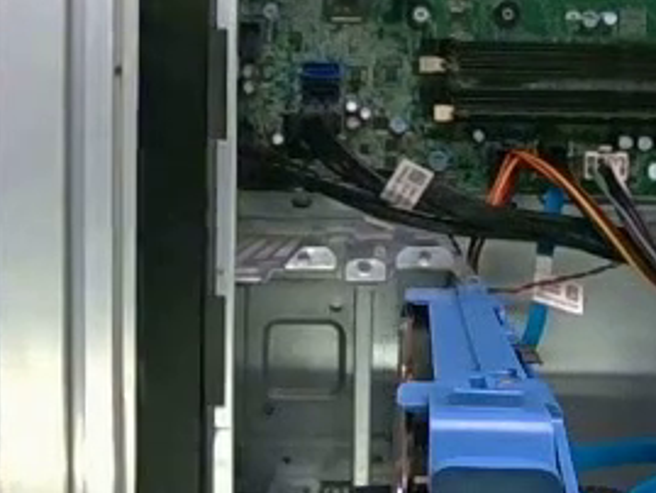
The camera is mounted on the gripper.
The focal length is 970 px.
Say how far the spot at pixel (x=352, y=308) is from the disk at pixel (x=488, y=457). Give it in inches. approx 12.6 inches
Estimate depth: the spot at pixel (x=218, y=211). Give it in inches. Estimated at 11.1 inches.
Depth-wise, the disk at pixel (x=488, y=457) or the spot at pixel (x=352, y=308): which comes first? The disk at pixel (x=488, y=457), by the look of it.
Is the spot at pixel (x=201, y=394) less than 5 inches out from the lens? no
Depth estimate for the spot at pixel (x=586, y=421), please. Give it in inches. About 17.8 inches.
what's the real distance the spot at pixel (x=218, y=211) to the spot at pixel (x=547, y=457)
Give it in inches. That's roughly 6.7 inches.
